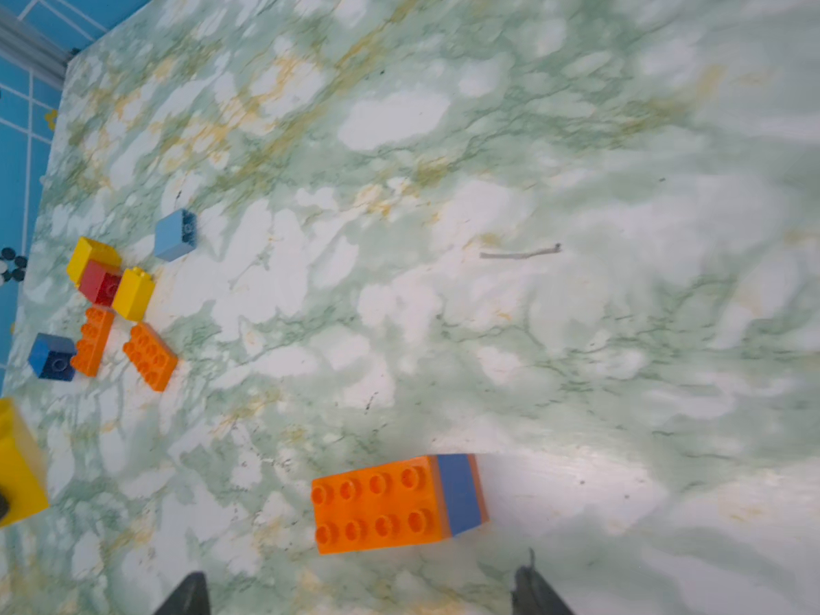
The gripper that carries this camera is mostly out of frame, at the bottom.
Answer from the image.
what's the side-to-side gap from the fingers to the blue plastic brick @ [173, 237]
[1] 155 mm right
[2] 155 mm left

2

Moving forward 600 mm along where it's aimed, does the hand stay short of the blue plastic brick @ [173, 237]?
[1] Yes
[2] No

2

